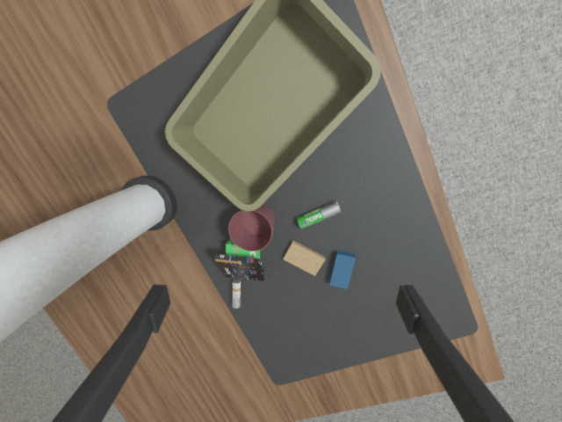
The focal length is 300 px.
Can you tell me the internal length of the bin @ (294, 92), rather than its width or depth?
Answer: 22.3 centimeters
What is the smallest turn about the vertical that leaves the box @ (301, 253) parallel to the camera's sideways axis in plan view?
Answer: 26 degrees
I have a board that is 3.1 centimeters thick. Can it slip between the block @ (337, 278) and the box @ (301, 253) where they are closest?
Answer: nope
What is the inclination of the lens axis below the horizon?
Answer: 70 degrees
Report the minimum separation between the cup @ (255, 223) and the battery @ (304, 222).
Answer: 3.5 centimeters
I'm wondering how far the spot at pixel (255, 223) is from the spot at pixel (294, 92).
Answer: 20.3 centimeters
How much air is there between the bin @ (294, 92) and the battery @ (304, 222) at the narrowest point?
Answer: 5.7 centimeters
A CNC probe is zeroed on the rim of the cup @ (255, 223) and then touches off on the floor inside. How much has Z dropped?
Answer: 4.9 centimeters
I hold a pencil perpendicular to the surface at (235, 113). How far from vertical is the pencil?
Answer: 0 degrees
